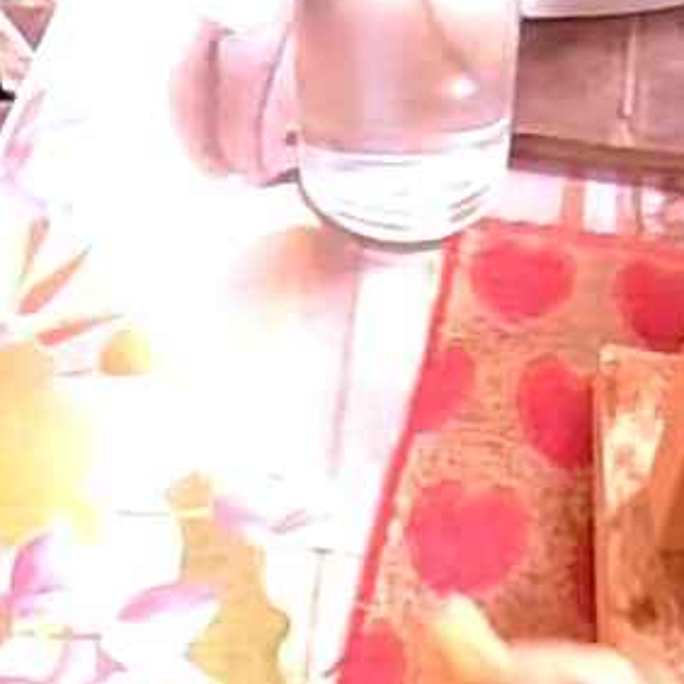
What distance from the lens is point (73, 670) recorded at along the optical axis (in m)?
0.358

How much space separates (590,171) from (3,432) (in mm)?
213

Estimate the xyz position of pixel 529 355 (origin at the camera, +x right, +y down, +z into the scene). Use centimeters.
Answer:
(5.6, 0.4, 41.6)

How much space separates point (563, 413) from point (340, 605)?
0.089 metres

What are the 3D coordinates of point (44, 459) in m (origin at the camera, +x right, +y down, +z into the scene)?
(-0.084, 0.033, 0.397)

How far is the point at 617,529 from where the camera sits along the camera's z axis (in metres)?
0.362

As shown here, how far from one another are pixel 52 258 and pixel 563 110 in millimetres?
181

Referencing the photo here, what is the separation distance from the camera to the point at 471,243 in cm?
44.8

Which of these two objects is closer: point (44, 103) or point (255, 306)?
point (255, 306)

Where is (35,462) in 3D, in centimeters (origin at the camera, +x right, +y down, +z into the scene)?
(-8.7, 3.4, 39.7)

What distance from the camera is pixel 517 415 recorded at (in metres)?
0.403

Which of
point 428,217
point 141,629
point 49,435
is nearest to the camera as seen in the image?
point 141,629

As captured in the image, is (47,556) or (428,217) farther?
(428,217)

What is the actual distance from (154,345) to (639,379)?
0.477ft

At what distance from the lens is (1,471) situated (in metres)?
0.394

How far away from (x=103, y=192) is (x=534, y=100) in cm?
15.2

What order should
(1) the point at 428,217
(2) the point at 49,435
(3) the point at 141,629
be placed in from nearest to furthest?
(3) the point at 141,629 < (2) the point at 49,435 < (1) the point at 428,217

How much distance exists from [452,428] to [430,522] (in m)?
0.031

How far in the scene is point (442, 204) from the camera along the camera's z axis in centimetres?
45.6

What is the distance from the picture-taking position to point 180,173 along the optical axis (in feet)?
1.557

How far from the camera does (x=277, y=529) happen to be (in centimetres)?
38.5

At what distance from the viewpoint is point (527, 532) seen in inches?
15.00

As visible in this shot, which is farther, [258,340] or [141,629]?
[258,340]
